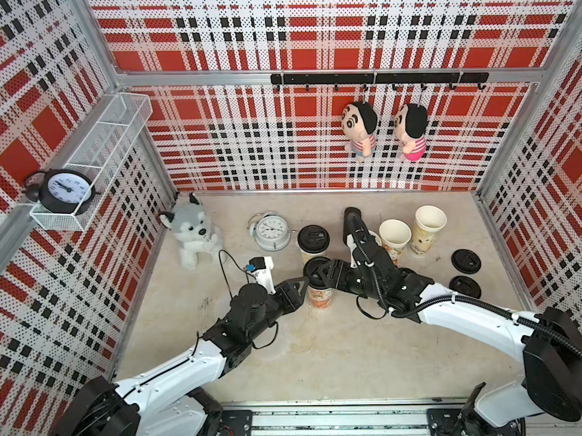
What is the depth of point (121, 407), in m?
0.447
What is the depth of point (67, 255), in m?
0.755
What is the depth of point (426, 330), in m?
0.901
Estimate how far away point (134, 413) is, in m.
0.426
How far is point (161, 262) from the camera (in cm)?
106.4
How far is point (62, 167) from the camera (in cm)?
69.7
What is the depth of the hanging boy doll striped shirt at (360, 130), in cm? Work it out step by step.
Actual size ≈ 16.7 cm
Opposite edges: (360, 101), (360, 159)
Apparent size = 159 - 101 = 58 px
Focal length ≈ 330 px
Depth = focal length * actual size / apparent size = 330 * 16.7 / 58 = 95.0 cm
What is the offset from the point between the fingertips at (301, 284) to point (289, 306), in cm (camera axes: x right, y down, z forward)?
-2.2, 3.0, -10.3
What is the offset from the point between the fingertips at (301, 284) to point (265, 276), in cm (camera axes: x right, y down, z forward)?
-7.7, -3.5, -8.9
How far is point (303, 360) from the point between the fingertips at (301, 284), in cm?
20.6
